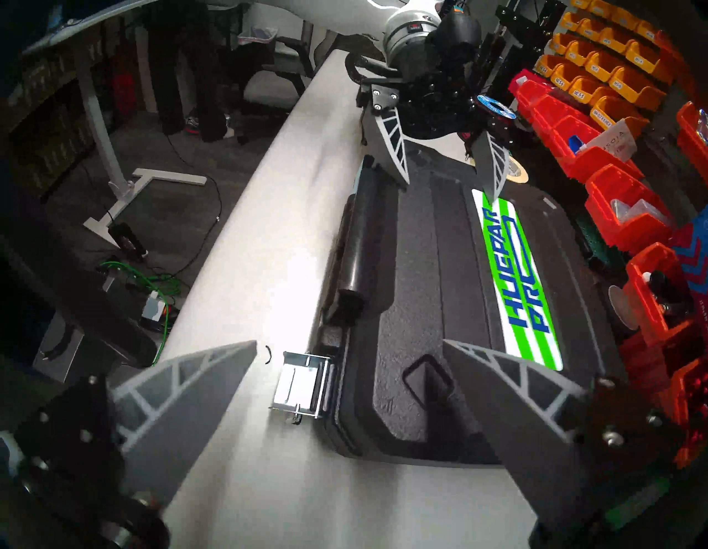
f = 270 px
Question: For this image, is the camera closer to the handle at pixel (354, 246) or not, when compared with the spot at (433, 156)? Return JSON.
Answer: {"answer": true}

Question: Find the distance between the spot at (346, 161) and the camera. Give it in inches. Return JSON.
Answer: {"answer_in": 15.8}

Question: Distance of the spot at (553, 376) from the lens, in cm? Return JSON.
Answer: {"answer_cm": 6.7}

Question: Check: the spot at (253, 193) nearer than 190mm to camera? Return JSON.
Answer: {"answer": false}

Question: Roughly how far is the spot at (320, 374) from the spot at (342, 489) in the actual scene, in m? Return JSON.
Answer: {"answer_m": 0.099}

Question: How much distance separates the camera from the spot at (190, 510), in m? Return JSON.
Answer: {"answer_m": 0.145}

